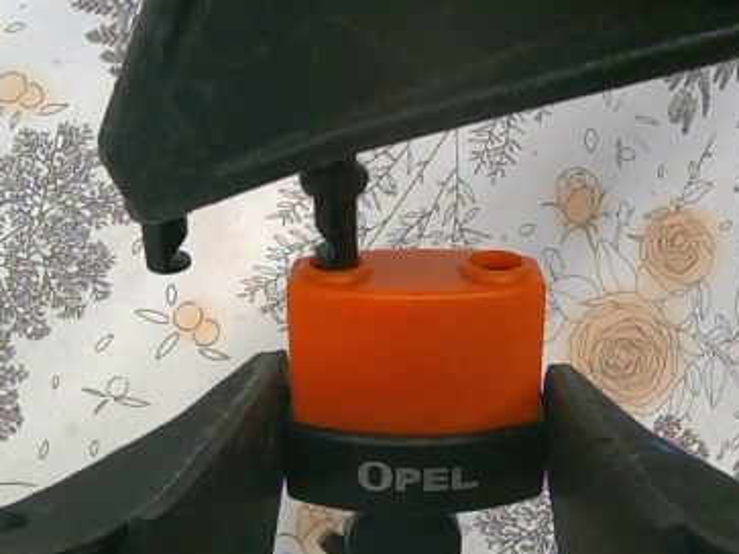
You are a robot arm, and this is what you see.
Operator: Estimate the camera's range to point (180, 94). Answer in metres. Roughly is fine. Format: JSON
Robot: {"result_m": 0.10}
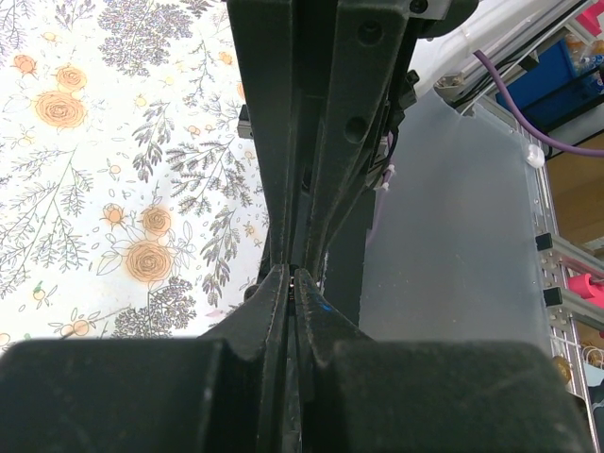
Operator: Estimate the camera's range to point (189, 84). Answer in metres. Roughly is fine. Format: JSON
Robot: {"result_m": 0.44}
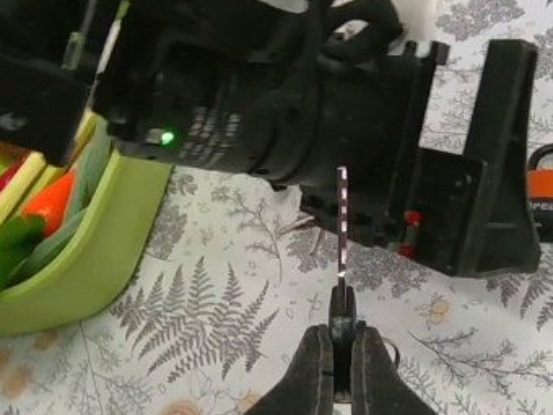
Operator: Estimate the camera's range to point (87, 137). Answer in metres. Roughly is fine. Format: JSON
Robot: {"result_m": 0.59}
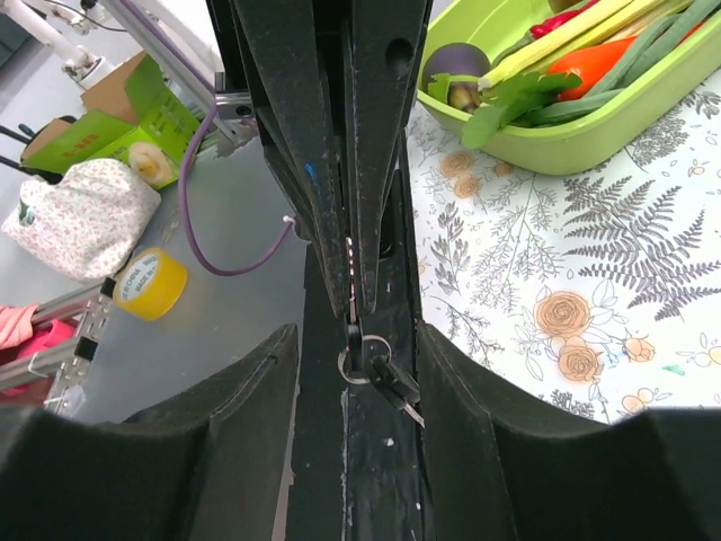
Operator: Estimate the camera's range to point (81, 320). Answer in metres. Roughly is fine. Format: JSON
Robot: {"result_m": 0.73}
